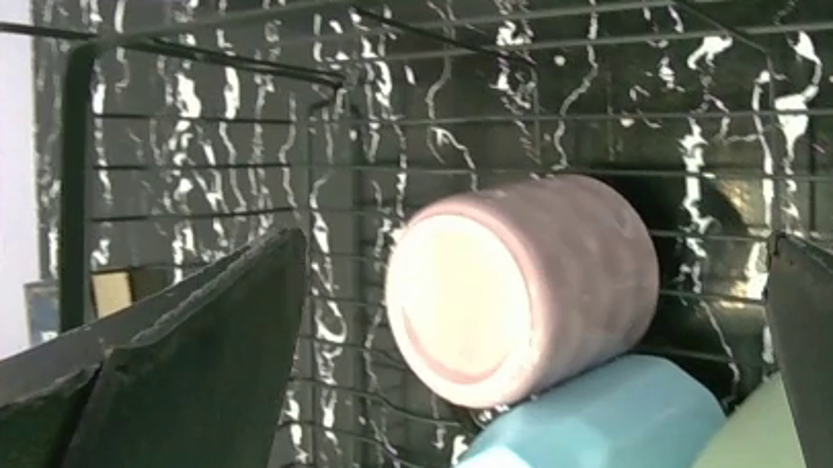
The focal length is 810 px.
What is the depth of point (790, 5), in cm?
34.5
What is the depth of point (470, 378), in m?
0.306
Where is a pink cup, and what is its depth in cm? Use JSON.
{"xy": [524, 284], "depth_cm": 29.0}
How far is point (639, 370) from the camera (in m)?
0.331
